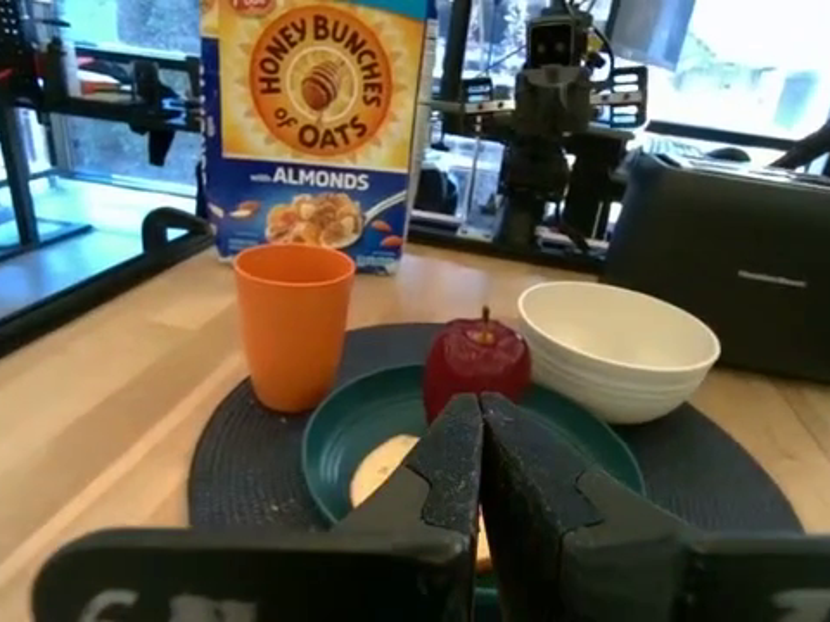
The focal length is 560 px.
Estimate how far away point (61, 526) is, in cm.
29.5
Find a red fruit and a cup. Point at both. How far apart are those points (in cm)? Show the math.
Red fruit: pixel (479, 361), depth ~ 34.5 cm
Cup: pixel (306, 296), depth ~ 35.1 cm
Offset across the image ~ 11.5 cm
Depth offset = 35.1 - 34.5 = 0.6 cm
Distance = sqrt(offset across the image**2 + depth offset**2) = sqrt(11.5**2 + 0.6**2) = 11.5 cm
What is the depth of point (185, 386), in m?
0.420
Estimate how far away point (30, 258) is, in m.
2.721
